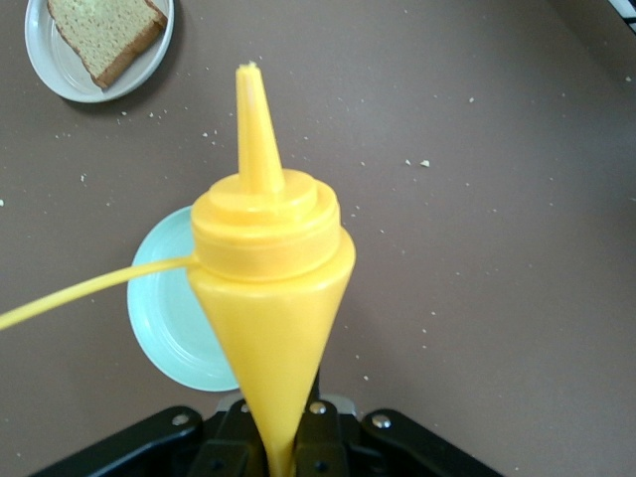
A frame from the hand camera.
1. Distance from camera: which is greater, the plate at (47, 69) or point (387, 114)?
plate at (47, 69)
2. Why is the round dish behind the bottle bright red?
It isn't red; the dish behind the bottle is light blue.
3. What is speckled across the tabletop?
Small whitish crumbs
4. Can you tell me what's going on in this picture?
A black gripper is at the bottom of the view with a yellow squeeze bottle just above it, over a brownish-grey surface with a light blue plate, a slice of bread on a white plate and scattered crumbs.
